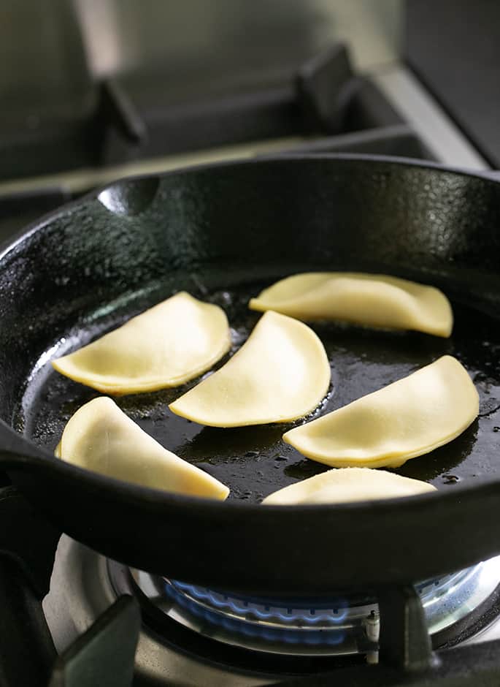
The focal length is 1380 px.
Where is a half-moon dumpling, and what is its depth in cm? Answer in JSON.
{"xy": [360, 301], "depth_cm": 63.7}
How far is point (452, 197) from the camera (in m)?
0.651
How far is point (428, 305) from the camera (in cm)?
63.6
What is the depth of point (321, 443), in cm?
55.1
